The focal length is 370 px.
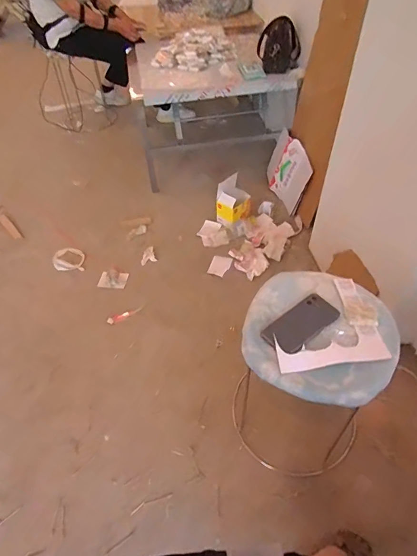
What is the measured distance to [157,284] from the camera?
139.2 centimetres

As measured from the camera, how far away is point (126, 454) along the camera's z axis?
3.309 ft

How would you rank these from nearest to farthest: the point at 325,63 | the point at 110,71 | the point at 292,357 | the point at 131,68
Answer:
1. the point at 292,357
2. the point at 325,63
3. the point at 131,68
4. the point at 110,71

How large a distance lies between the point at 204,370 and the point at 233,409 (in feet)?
0.485

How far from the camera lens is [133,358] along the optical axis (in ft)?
3.877

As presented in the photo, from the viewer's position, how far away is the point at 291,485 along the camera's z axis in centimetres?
94.7

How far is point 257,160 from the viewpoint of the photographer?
1.765 m

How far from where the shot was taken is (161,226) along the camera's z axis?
158.5 centimetres

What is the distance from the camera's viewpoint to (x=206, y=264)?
1.442m

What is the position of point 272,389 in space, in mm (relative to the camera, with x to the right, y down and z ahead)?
(179, 313, 1034)

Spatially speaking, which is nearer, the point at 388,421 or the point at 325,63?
the point at 388,421

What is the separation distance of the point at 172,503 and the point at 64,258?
981mm

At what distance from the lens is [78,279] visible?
4.629 feet

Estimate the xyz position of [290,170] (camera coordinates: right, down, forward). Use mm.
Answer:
(357, -469, 1599)

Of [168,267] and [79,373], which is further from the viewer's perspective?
[168,267]

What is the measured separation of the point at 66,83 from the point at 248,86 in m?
1.136

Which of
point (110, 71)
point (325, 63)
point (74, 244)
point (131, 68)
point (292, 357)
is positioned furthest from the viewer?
point (110, 71)

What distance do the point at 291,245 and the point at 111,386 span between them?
0.858m

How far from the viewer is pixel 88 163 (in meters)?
1.874

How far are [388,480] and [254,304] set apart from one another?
2.001ft

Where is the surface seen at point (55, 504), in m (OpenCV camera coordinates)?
(-0.388, 0.575, 0.931)

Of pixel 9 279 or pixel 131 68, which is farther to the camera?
pixel 131 68

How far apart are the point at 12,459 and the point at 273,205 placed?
1275 millimetres
